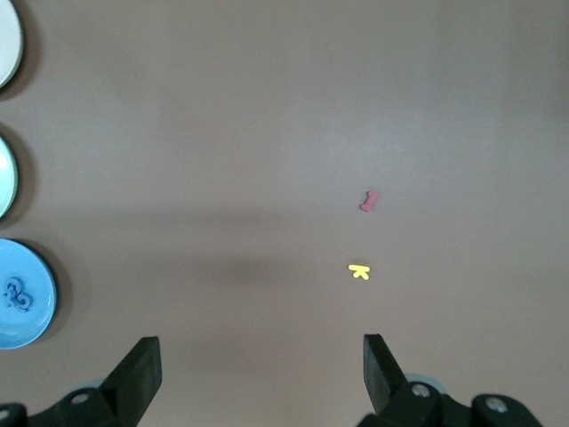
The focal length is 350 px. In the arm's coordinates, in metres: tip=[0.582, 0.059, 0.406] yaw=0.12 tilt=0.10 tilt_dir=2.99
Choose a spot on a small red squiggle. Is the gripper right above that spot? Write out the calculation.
Small red squiggle: pixel (370, 202)
Spot straight below the gripper: (301, 228)
Gap right in the picture: about 0.113 m
Gap up in the picture: about 0.042 m
Picture right, in the arm's axes = (cos(yaw), sin(yaw)) = (cos(0.12), sin(0.12)) = (0.993, 0.120)
Picture up, in the arm's axes = (-sin(yaw), cos(yaw)) = (-0.120, 0.993)
Move = gap right * picture right + gap up * picture up = 0.113 * (0.993, 0.120) + 0.042 * (-0.120, 0.993) = (0.107, 0.055) m
New position = tip + move = (0.582, 0.059) + (0.107, 0.055) = (0.689, 0.114) m
Length of the move = sqrt(0.107^2 + 0.055^2) = 0.120 m
Lined up (within 0.02 m)? 0.120 >= 0.02, so no
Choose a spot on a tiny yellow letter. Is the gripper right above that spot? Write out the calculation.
Tiny yellow letter: pixel (359, 270)
Spot straight below the gripper: (301, 228)
Gap right in the picture: about 0.096 m
Gap up in the picture: about -0.071 m
Picture right, in the arm's axes = (cos(yaw), sin(yaw)) = (cos(0.12), sin(0.12)) = (0.993, 0.120)
Picture up, in the arm's axes = (-sin(yaw), cos(yaw)) = (-0.120, 0.993)
Move = gap right * picture right + gap up * picture up = 0.096 * (0.993, 0.120) + (-0.071) * (-0.120, 0.993) = (0.104, -0.059) m
New position = tip + move = (0.582, 0.059) + (0.104, -0.059) = (0.686, 0.000) m
Length of the move = sqrt(0.104^2 + (-0.059)^2) = 0.120 m
Lined up (within 0.02 m)? 0.120 >= 0.02, so no
